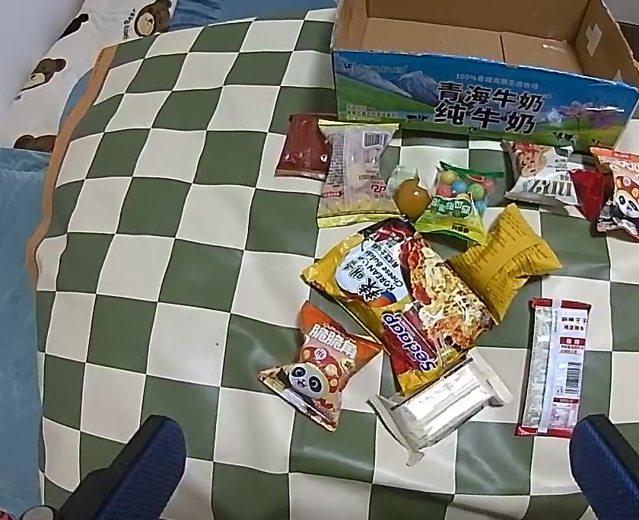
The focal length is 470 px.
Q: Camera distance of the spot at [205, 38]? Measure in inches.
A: 23.2 in
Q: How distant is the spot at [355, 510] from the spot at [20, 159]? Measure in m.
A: 0.868 m
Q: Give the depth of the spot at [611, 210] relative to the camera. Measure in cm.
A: 39.5 cm
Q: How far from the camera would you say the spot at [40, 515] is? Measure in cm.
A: 6.9 cm
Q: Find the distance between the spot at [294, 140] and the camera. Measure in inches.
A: 18.9 in
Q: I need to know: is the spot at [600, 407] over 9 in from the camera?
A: yes
